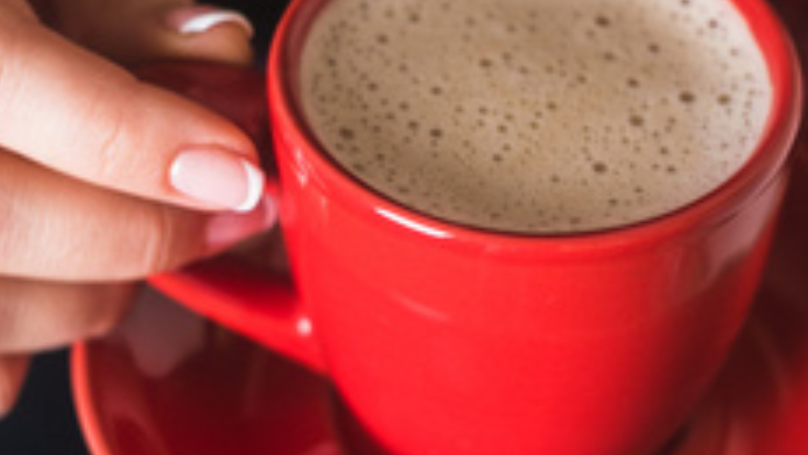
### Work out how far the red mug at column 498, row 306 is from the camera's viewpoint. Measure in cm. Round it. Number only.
34

